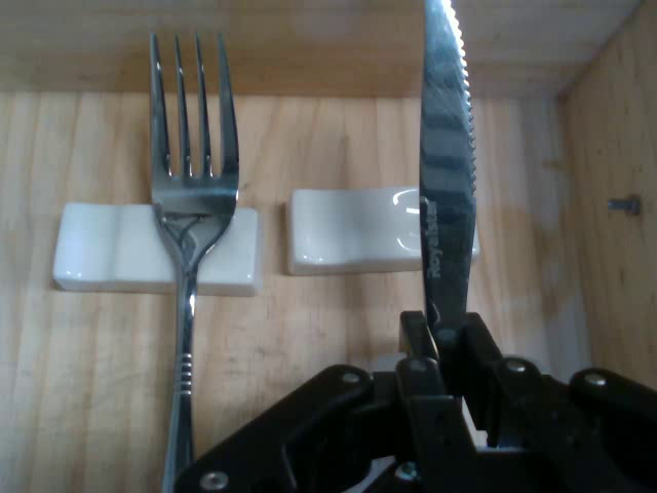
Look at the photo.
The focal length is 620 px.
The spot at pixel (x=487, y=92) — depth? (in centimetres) 28 centimetres
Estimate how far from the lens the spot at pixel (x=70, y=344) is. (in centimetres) 24 centimetres
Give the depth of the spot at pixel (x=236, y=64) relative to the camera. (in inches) 10 inches
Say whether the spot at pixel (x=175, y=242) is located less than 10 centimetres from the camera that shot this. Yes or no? No
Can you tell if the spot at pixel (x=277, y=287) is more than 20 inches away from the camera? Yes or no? No
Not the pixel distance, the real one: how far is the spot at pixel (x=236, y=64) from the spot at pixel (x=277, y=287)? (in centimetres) 9 centimetres
